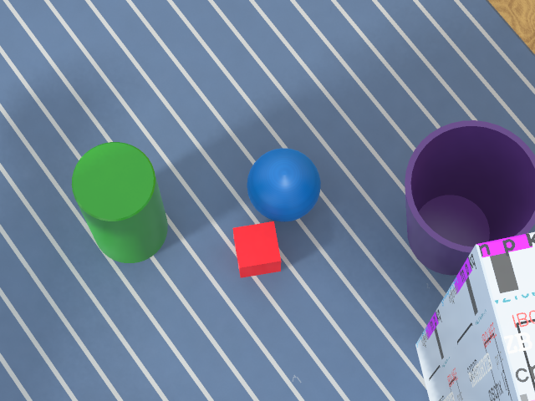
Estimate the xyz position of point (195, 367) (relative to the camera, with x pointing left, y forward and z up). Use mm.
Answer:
(38, 665, -89)

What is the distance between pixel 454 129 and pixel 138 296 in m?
0.193

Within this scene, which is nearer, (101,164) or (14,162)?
(101,164)

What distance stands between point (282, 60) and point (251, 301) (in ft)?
0.468

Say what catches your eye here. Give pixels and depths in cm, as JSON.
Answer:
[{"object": "cylinder", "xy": [120, 201], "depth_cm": 60.6}, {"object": "cube", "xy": [257, 249], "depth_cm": 66.2}]

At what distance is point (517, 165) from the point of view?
626 mm

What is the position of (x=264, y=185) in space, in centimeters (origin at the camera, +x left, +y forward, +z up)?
(0.2, 65.8, 0.8)

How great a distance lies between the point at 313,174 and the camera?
2.177 feet

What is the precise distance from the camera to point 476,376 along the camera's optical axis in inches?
20.62

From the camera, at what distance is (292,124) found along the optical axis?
707 millimetres

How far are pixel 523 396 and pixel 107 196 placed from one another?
9.42 inches

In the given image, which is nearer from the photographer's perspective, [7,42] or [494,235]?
[494,235]

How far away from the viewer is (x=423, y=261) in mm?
672

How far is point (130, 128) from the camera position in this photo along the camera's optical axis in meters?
0.706

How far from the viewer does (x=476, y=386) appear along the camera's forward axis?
530mm

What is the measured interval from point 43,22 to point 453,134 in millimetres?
255

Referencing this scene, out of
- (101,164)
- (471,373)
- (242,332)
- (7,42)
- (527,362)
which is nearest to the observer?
(527,362)

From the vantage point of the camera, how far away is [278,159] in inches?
26.00
